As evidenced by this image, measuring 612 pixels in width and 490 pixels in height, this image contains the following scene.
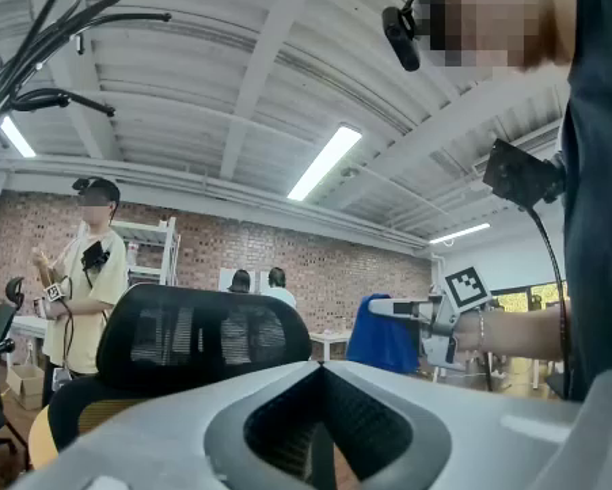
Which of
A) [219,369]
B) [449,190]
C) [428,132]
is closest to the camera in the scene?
[219,369]

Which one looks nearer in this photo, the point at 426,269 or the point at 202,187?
the point at 202,187

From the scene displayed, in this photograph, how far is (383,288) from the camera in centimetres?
389.3

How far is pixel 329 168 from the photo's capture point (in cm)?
187.0

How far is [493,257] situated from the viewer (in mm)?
3131

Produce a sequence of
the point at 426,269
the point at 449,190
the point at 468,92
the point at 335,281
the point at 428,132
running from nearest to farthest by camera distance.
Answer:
the point at 468,92 → the point at 428,132 → the point at 449,190 → the point at 335,281 → the point at 426,269

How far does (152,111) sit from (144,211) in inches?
51.21

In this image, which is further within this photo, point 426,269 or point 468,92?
point 426,269

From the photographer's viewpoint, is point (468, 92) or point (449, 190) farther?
point (449, 190)

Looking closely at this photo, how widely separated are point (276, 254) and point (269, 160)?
1.35m

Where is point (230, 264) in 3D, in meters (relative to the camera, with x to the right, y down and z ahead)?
(-1.060, 0.259, 2.763)

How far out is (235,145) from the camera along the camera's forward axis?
2.02m

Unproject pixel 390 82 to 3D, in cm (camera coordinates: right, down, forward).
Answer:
(72.5, -145.7, 148.2)

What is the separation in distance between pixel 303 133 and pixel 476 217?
3559 millimetres

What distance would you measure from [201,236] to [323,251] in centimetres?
194.4

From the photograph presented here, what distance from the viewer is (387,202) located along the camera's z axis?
10.628ft

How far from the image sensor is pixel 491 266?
3.14 metres

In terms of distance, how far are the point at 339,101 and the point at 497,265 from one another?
13.151 feet

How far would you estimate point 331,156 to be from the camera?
1702 millimetres

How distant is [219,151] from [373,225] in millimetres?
2661

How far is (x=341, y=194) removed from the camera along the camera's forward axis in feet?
10.03

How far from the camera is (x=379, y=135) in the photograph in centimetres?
210.5

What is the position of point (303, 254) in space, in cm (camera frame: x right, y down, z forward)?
(-4.4, 15.4, 330.9)
